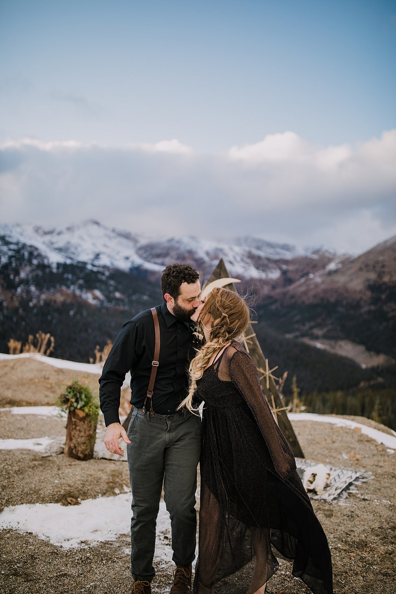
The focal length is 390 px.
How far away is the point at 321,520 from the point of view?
371 cm

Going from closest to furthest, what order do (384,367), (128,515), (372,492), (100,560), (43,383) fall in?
(100,560) < (128,515) < (372,492) < (43,383) < (384,367)

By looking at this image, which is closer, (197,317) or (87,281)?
(197,317)

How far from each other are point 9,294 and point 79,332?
561 inches

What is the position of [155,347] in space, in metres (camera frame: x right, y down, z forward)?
(-0.26, 0.31, 2.42)

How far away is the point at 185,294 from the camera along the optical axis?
2.48 metres

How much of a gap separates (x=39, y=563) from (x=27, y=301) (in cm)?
4943

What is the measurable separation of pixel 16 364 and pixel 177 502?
919 cm

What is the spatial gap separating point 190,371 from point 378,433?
20.2 feet

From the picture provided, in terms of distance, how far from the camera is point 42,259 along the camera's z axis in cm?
6319

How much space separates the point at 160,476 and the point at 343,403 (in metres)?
17.3

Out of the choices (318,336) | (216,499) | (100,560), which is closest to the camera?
(216,499)

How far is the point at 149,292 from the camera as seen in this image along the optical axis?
237 ft

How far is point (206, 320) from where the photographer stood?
237 cm

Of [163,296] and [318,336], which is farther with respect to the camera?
[318,336]

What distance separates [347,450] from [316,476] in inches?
85.0

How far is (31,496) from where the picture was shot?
3721 millimetres

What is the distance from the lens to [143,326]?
2463mm

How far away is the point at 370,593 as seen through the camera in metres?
2.57

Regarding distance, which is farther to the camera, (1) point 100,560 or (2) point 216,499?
(1) point 100,560

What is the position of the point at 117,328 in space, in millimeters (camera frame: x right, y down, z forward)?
(-8666, 3385, 42281)

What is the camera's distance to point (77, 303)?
5403 cm

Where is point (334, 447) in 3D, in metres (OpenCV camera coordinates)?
(2.21, 2.44, 6.38)
